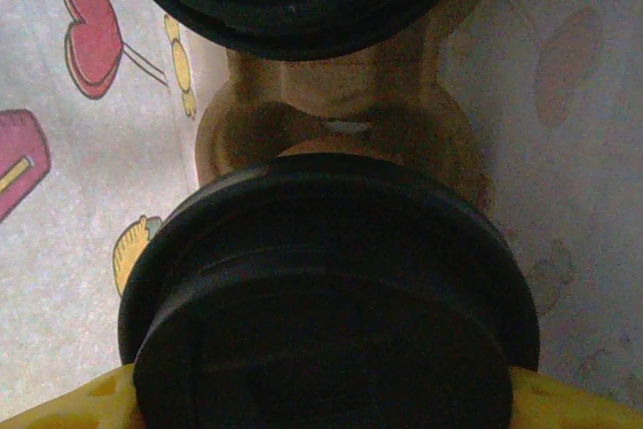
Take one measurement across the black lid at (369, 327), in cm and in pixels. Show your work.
Physical size ≈ 8.3 cm
Endpoints: (119, 327), (536, 327)
Apparent size = 536 - 119 = 417 px
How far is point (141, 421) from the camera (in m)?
0.079
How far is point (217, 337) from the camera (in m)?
0.073
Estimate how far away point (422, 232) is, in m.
0.080
